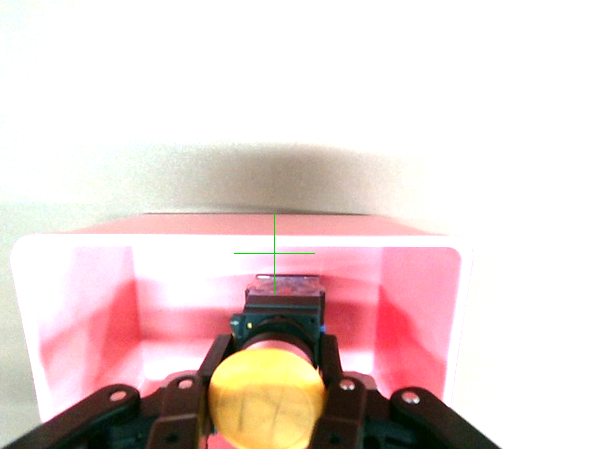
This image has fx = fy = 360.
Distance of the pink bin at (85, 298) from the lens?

13.7 centimeters

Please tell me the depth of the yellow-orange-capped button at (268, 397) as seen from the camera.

11.2 centimeters

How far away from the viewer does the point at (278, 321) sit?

14.2 centimeters

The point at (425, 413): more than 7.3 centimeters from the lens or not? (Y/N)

Y

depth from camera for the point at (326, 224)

14.7 centimeters

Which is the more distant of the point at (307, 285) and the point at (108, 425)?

The point at (307, 285)

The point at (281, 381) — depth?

11.2 centimeters

